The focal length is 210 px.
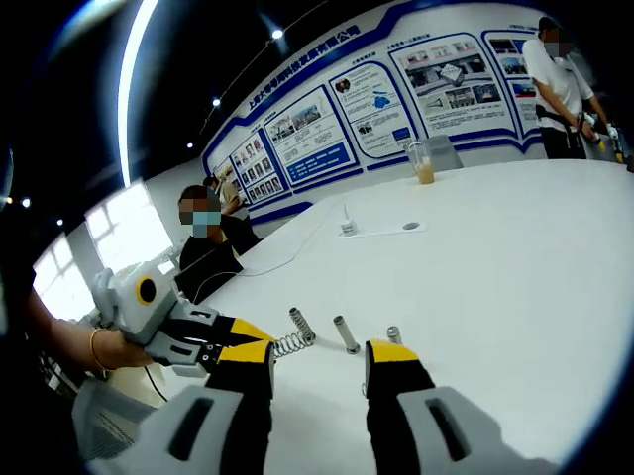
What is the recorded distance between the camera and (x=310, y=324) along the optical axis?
311 millimetres

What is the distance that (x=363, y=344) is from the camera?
0.23 meters

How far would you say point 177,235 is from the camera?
3860 mm

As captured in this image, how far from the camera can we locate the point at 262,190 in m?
3.46

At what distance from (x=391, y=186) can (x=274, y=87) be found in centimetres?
243.1

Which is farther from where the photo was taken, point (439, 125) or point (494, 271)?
point (439, 125)

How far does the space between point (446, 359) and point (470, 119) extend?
2.11 metres

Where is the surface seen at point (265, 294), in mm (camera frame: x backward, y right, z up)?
(-462, -126, -115)

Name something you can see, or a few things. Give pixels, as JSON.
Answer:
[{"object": "clear cup", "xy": [426, 163]}]

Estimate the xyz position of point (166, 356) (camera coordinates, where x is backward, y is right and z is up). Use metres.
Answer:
(-0.131, -0.141, -0.103)

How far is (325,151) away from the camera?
7.879 feet

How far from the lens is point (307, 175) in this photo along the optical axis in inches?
108.79

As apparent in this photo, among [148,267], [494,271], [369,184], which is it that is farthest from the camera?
[369,184]

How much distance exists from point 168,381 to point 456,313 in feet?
1.67

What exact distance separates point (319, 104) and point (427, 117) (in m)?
1.23

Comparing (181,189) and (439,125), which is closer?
(439,125)

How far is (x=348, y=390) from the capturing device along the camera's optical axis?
0.18 m

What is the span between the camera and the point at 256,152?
9.940 feet
